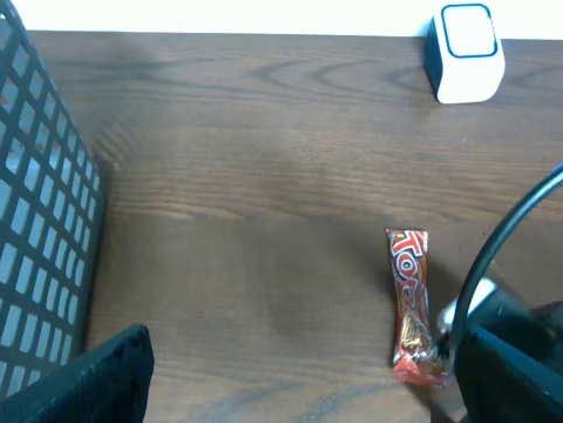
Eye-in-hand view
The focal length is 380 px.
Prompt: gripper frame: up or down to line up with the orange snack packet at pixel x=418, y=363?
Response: Down.

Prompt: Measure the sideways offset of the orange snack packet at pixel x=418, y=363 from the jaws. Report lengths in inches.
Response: 4.3 inches to the right.

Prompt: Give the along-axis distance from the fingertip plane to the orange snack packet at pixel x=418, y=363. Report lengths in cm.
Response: Approx. 18.6 centimetres.

